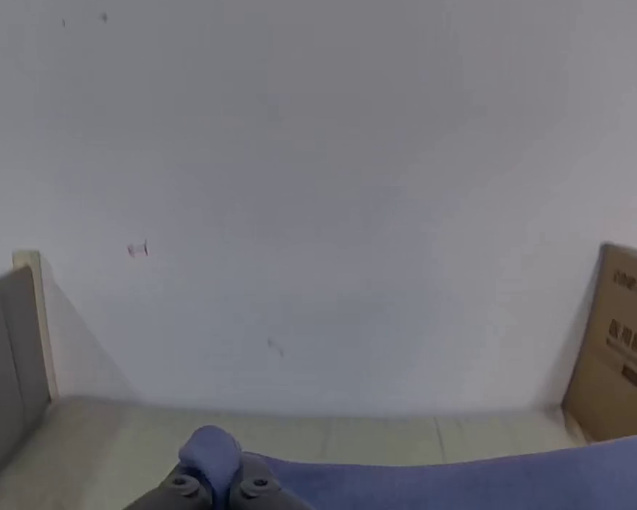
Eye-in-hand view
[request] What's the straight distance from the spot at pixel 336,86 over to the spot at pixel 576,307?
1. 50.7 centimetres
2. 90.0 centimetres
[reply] 2
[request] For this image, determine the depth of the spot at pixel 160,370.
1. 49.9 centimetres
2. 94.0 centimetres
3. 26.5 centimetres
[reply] 2
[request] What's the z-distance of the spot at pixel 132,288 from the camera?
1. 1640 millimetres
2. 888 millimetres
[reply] 2
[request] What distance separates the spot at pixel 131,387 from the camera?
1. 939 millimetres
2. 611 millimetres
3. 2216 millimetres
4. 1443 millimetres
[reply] 1
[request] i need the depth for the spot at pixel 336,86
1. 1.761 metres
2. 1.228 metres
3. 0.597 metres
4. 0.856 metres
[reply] 4
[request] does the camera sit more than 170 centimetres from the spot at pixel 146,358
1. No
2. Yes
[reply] 1
